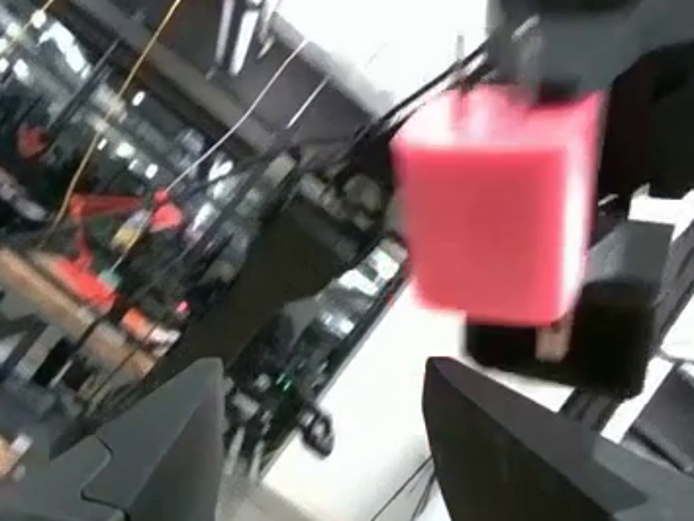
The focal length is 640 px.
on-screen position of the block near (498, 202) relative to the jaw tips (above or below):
above
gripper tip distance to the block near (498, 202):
5.2 centimetres
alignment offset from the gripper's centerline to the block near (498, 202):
right 3.5 centimetres, then up 2.6 centimetres
